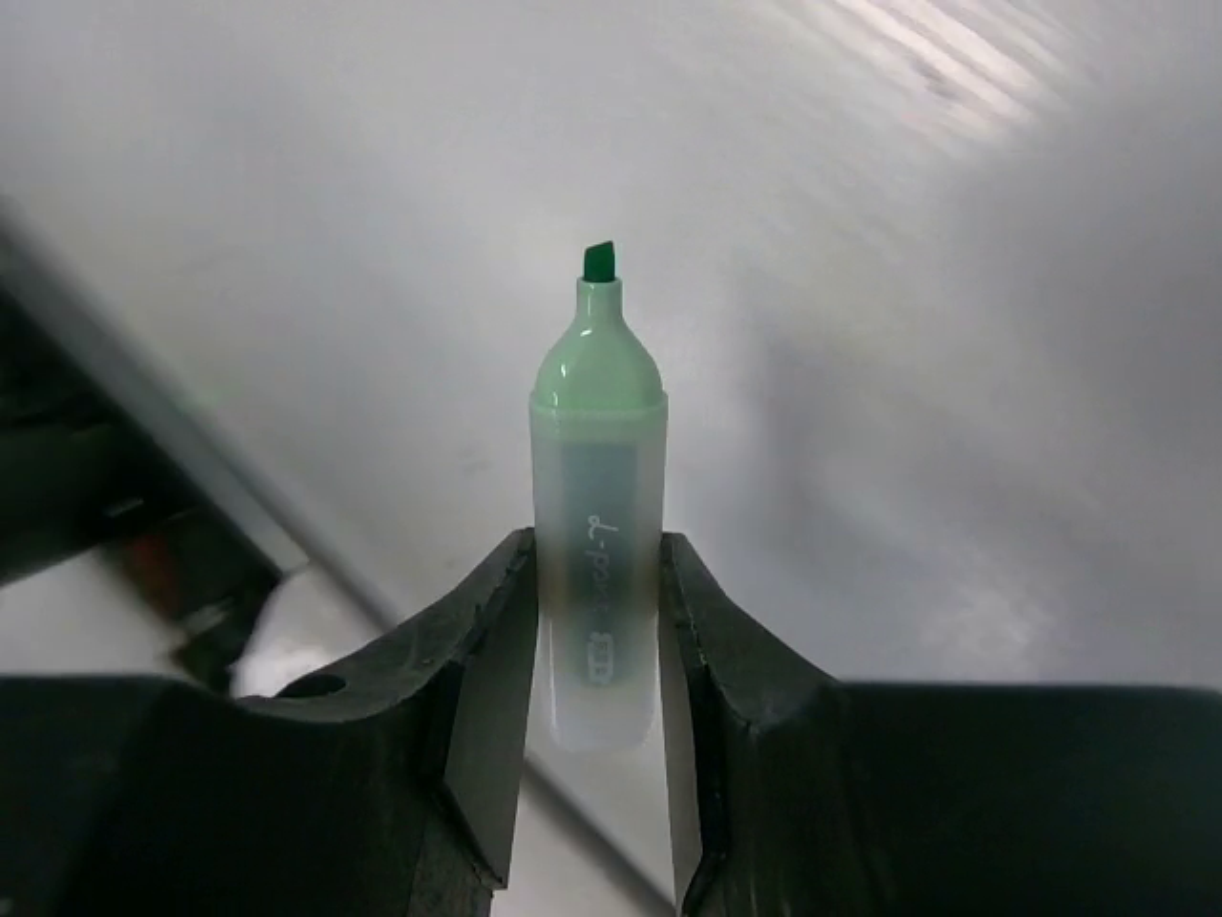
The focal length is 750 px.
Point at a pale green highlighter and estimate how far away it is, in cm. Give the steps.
Location: (596, 400)
Opposite edges: (535, 496), (661, 496)
Apparent size = 661 - 535 = 126 px
Actual size ≈ 2.3 cm
Depth = focal length * actual size / apparent size = 750 * 2.3 / 126 = 13.7 cm
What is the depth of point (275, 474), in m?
0.29
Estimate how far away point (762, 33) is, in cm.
16.0
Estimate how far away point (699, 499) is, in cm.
20.5
